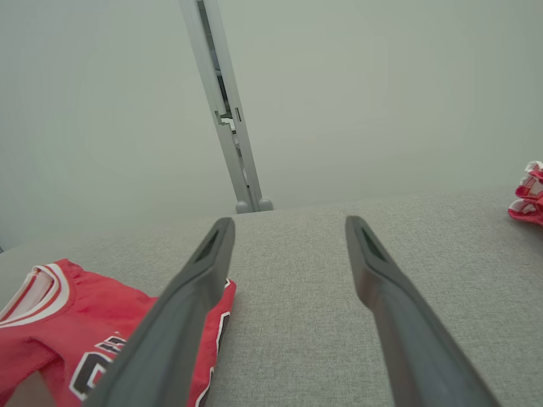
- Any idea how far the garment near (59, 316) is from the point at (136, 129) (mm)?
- about 644 mm
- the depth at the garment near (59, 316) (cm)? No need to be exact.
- about 23 cm
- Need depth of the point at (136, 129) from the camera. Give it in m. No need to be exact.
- about 0.77 m
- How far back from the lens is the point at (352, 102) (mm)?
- about 669 mm
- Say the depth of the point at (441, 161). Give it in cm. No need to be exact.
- about 71 cm
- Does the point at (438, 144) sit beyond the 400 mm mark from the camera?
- yes
